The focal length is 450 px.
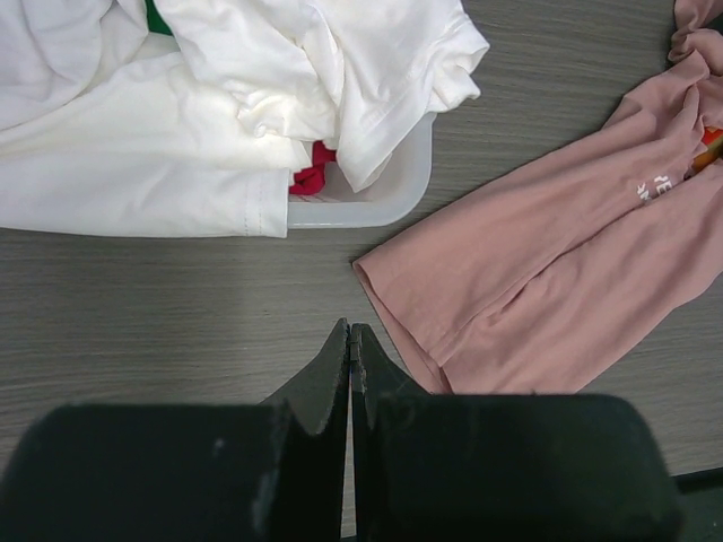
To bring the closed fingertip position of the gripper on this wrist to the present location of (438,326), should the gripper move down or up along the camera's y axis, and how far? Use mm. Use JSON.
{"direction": "down", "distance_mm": 25}

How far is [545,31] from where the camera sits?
40.3cm

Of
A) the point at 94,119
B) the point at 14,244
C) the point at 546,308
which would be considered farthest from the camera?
the point at 546,308

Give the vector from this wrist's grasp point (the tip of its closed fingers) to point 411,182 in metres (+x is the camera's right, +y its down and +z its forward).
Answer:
(0.031, -0.070, 0.101)

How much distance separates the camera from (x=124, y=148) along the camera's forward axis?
0.220 m

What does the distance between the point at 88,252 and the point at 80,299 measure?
3.2 centimetres

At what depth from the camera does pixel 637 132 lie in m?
0.429

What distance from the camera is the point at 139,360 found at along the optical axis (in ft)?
0.999

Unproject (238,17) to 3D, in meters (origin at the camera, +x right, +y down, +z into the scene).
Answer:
(-0.057, -0.117, 0.201)

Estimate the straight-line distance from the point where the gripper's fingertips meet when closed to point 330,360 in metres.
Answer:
0.044

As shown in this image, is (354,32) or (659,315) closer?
(354,32)

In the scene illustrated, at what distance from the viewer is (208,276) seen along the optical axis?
1.044ft

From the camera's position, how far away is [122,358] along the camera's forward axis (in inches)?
11.87

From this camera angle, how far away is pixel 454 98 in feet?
0.810

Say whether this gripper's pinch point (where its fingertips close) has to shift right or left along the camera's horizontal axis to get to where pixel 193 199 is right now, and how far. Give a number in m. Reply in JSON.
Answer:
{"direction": "left", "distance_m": 0.071}

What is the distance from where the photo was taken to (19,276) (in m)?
0.285

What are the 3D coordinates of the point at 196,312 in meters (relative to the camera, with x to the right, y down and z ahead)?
(-0.119, 0.028, 0.315)

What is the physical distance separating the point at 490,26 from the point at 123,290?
36.9 centimetres

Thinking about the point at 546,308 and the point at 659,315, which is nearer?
the point at 546,308

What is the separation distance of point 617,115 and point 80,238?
472 mm

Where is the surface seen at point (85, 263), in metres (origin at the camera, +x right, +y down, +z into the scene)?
(-0.187, -0.007, 0.296)

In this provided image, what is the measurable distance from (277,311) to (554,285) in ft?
0.791

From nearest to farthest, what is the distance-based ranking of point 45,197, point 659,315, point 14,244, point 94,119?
1. point 45,197
2. point 94,119
3. point 14,244
4. point 659,315

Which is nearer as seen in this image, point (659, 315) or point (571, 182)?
point (571, 182)

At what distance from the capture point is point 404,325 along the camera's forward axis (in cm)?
35.2

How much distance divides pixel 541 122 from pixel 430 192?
13.1 cm

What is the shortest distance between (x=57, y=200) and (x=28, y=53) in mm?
68
